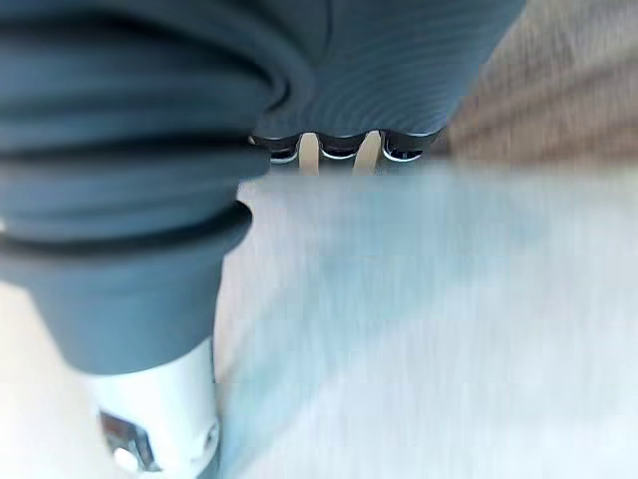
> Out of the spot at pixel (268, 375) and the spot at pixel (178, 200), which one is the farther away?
spot at pixel (268, 375)
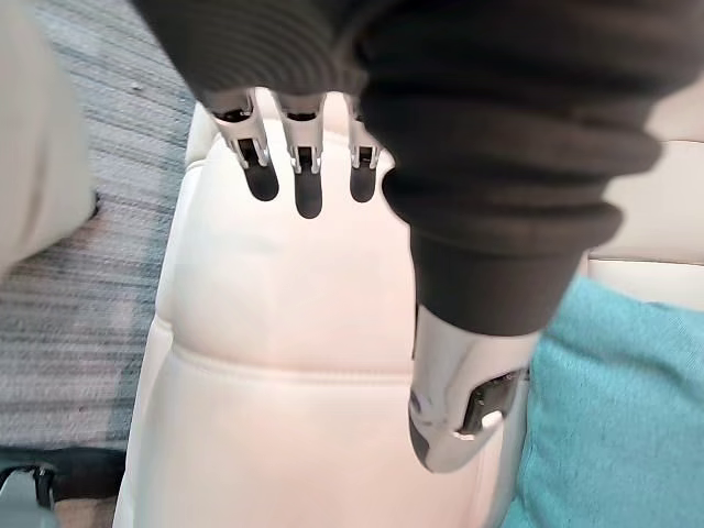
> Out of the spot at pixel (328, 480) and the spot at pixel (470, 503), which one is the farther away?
spot at pixel (470, 503)
